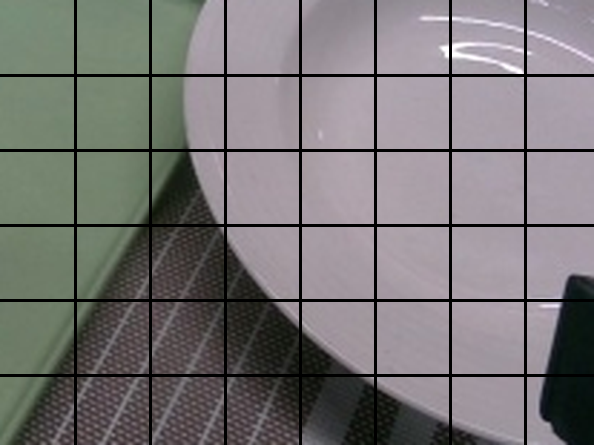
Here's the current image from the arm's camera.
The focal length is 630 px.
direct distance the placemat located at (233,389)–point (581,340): 11.3 centimetres.
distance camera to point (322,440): 18.0 centimetres.
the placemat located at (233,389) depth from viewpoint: 18.3 centimetres.
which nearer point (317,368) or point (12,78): Point (317,368).
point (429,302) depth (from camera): 19.4 centimetres.
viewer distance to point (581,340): 9.1 centimetres.
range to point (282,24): 21.6 centimetres.
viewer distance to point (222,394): 18.2 centimetres.
